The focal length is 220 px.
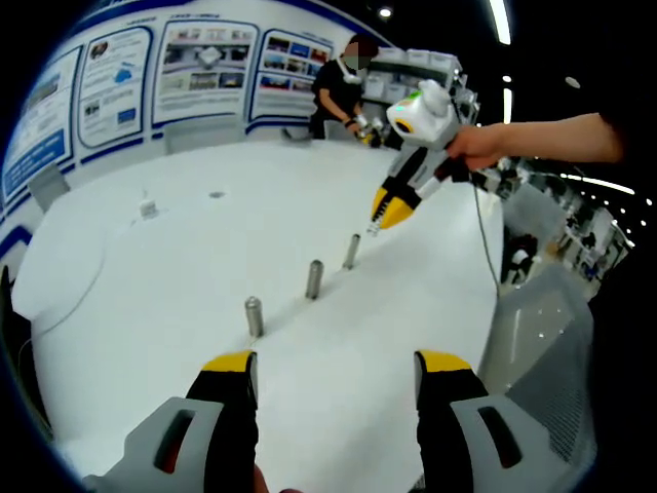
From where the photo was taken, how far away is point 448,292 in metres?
0.331

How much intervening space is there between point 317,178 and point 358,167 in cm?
28.0

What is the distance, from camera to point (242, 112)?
173.3cm

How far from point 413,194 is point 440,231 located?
32.3 cm

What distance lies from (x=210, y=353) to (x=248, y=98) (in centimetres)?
232.6

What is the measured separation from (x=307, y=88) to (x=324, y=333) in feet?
8.838

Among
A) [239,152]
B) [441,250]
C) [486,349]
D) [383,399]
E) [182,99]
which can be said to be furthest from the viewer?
[182,99]

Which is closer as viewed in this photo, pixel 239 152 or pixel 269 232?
pixel 269 232

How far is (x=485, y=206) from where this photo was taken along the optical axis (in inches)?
35.57

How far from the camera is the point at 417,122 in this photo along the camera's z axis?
0.663 ft

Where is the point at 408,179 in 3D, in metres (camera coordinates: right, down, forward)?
(0.103, -0.099, 0.274)

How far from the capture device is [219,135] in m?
0.845

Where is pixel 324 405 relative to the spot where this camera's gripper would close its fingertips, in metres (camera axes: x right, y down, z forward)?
(-0.011, 0.087, 0.054)

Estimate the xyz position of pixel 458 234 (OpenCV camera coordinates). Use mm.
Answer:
(347, -47, 529)

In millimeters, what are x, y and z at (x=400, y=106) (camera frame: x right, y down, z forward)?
(80, -170, 206)

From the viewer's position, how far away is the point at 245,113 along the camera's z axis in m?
1.762

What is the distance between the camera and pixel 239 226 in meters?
0.368

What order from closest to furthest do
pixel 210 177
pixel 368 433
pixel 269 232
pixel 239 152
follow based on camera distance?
pixel 368 433 → pixel 269 232 → pixel 210 177 → pixel 239 152

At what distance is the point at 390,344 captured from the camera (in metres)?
0.238

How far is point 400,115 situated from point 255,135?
2.291 metres

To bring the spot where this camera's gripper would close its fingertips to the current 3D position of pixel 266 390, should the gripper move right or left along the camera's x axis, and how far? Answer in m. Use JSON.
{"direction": "left", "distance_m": 0.066}

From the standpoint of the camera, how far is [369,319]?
264 mm

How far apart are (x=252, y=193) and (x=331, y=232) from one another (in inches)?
8.92

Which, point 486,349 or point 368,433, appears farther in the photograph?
point 486,349

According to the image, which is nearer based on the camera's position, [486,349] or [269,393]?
[269,393]

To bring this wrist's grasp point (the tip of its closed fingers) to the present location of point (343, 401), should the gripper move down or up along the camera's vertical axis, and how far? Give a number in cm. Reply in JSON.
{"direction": "down", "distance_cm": 8.6}

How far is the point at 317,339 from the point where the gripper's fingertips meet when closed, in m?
0.121
